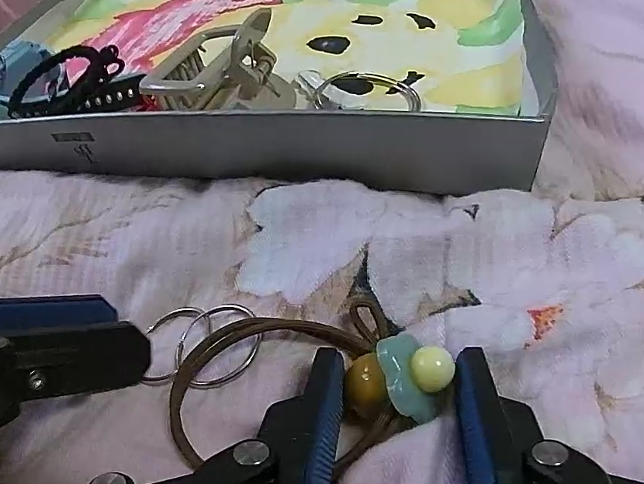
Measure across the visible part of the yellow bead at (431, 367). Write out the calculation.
Actual size ~ 1.2 cm
Edges: (431, 346), (431, 395)
Size in pixels = 395 - 346 = 49 px
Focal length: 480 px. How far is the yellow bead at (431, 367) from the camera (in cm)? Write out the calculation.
Depth = focal length * actual size / size in pixels = 480 * 1.2 / 49 = 11.8 cm
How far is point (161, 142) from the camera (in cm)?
15.7
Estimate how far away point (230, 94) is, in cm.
17.3
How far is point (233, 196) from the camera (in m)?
0.161
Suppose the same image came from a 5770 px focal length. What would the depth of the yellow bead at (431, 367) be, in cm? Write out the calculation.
Depth = focal length * actual size / size in pixels = 5770 * 1.2 / 49 = 141.3 cm
